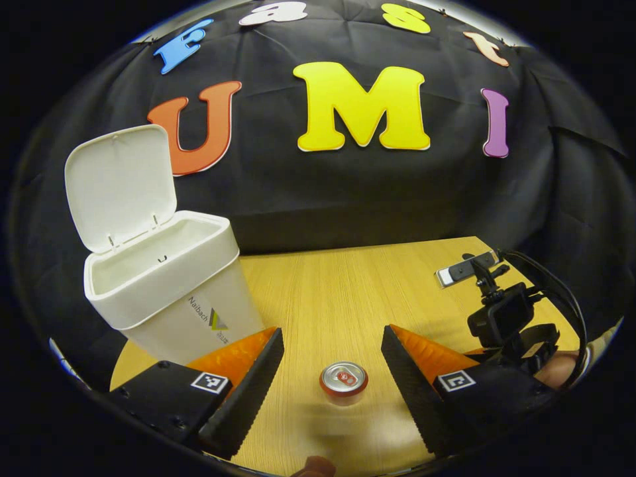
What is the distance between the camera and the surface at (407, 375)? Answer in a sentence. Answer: The estimated depth of the surface at (407, 375) from the camera is 79 mm.
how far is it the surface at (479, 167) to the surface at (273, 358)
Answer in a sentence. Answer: Measured point to point, the surface at (479, 167) and the surface at (273, 358) are 715 mm apart.
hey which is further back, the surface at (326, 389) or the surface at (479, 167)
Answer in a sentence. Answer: Of the surface at (326, 389) and the surface at (479, 167), the more distant from the viewpoint is the surface at (479, 167).
